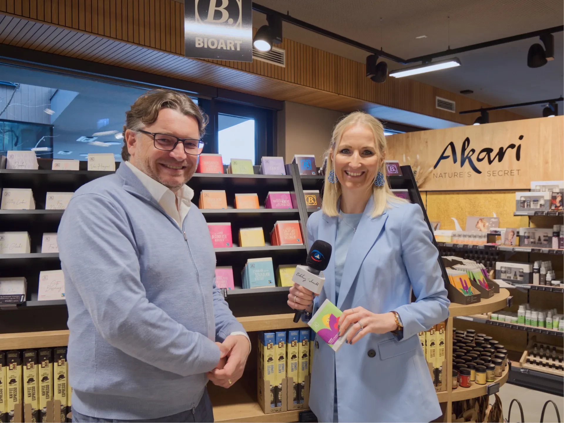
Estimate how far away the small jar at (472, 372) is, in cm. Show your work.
Opposite edges: (470, 362), (474, 381)
Actual size: about 13.0 cm
Size in pixels = sqrt((474 - 470)^2 + (381 - 362)^2) = 19 px
Focal length: about 410 px
Depth = focal length * actual size / size in pixels = 410 * 13.0 / 19 = 280.5 cm
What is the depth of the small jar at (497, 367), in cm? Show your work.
Opposite edges: (496, 358), (497, 377)
Actual size: about 13.4 cm
Size in pixels = sqrt((497 - 496)^2 + (377 - 358)^2) = 19 px
Depth = focal length * actual size / size in pixels = 410 * 13.4 / 19 = 289.2 cm
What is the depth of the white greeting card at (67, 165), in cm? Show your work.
Opposite edges: (52, 164), (79, 165)
Actual size: about 16.6 cm
Size in pixels = sqrt((79 - 52)^2 + (165 - 164)^2) = 27 px
Depth = focal length * actual size / size in pixels = 410 * 16.6 / 27 = 252.1 cm
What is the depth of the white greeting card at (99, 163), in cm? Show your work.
Opposite edges: (87, 162), (115, 162)
Actual size: about 17.1 cm
Size in pixels = 115 - 87 = 28 px
Depth = focal length * actual size / size in pixels = 410 * 17.1 / 28 = 250.4 cm
